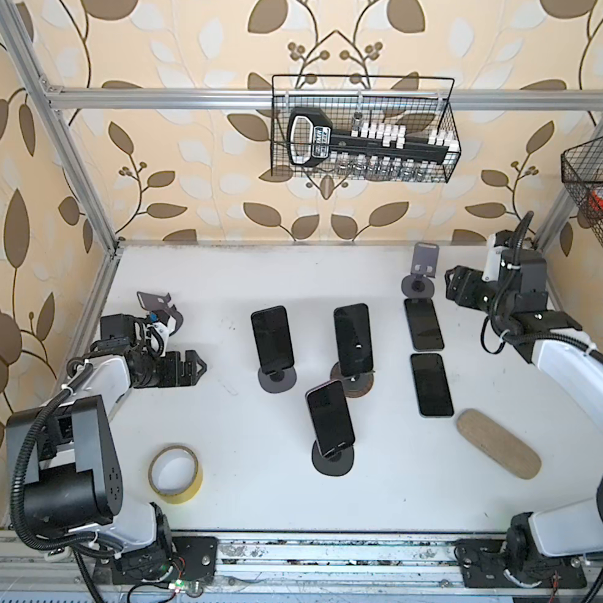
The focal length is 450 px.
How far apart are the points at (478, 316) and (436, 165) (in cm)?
40.2
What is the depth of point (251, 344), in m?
0.89
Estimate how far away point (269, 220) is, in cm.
121.1
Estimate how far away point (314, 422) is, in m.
0.78
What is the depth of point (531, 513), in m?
0.66
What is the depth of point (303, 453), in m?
0.87
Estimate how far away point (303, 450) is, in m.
0.88
